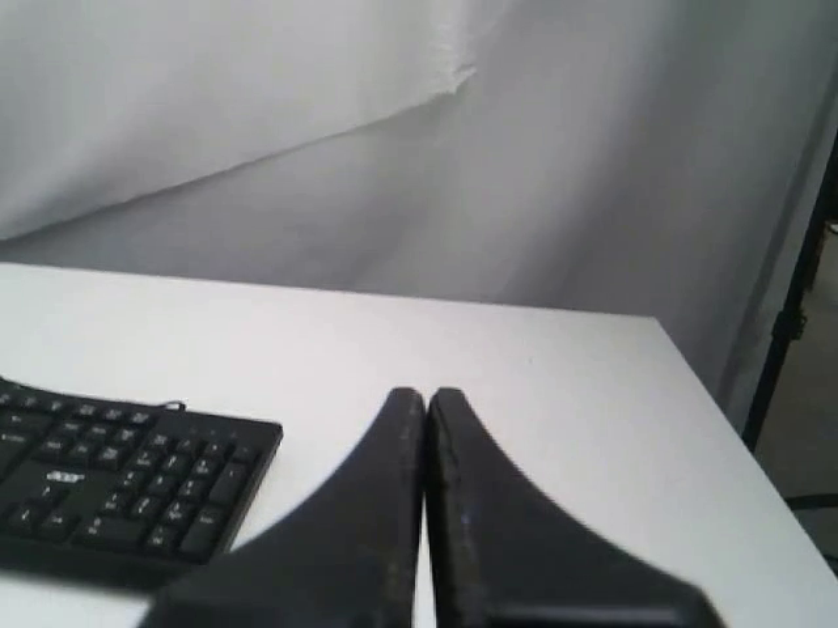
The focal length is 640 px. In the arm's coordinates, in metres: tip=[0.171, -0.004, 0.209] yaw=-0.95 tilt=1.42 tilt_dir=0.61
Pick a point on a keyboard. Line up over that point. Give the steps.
Keyboard: at (123, 493)
Where the gripper would land: below the image
Gap right in the image ≈ -0.159 m
Gap up in the image ≈ 0.197 m
Image right, in the arm's axes = (cos(yaw), sin(yaw)) = (cos(-0.95), sin(-0.95)) = (0.582, -0.813)
Image up, in the arm's axes = (-sin(yaw), cos(yaw)) = (0.813, 0.582)
Move = gap right × image right + gap up × image up = -0.159 × (0.582, -0.813) + 0.197 × (0.813, 0.582) = (0.068, 0.244) m
Goal = tip + move = (0.171, -0.004) + (0.068, 0.244) = (0.239, 0.240) m
Length of the move = √(0.068² + 0.244²) = 0.253 m
Lined up before the move (within 0.02 m)? 0.253 ≥ 0.02, so no
